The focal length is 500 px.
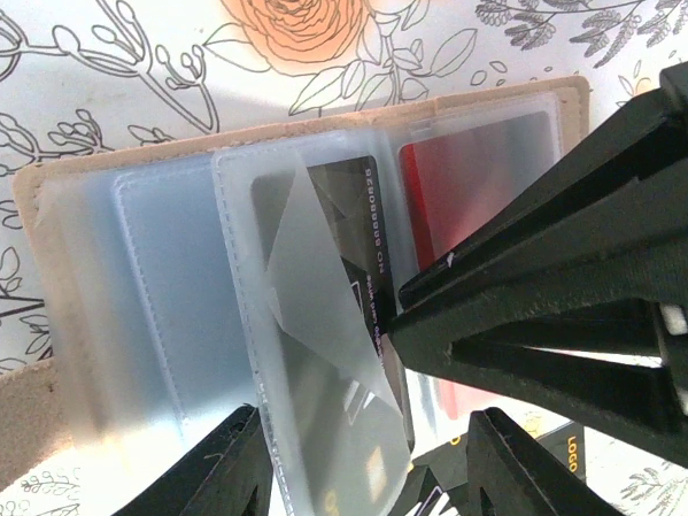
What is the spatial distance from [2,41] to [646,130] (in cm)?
12.9

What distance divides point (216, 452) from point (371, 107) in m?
0.096

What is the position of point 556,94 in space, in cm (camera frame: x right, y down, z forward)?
(7.0, -5.4, 16.1)

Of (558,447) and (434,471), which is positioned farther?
(558,447)

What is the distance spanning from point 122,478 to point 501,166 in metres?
0.130

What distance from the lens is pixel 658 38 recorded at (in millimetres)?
178

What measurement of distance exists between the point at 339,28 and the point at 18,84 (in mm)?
73

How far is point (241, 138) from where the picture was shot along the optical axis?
11.9 centimetres

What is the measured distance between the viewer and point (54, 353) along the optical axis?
11.0cm

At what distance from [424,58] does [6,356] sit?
0.126 meters

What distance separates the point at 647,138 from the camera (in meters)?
0.095

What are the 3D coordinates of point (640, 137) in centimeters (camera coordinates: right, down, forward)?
(5.9, -2.4, 9.6)

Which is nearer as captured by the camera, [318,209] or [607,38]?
[318,209]

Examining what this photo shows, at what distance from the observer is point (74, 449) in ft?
0.376

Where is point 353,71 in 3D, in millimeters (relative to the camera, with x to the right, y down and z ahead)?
(2, -49, 130)

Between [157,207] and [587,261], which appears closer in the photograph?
[587,261]

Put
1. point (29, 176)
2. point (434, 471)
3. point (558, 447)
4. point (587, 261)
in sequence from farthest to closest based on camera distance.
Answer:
point (558, 447) → point (434, 471) → point (29, 176) → point (587, 261)

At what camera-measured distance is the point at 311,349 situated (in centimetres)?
11.2

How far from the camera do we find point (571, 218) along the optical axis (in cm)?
9.2

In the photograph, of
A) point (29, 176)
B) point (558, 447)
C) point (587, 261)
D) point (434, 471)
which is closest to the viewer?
point (587, 261)

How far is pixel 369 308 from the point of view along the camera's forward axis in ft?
0.407

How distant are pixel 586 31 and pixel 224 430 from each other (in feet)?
0.545

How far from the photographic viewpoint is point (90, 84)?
10.6cm
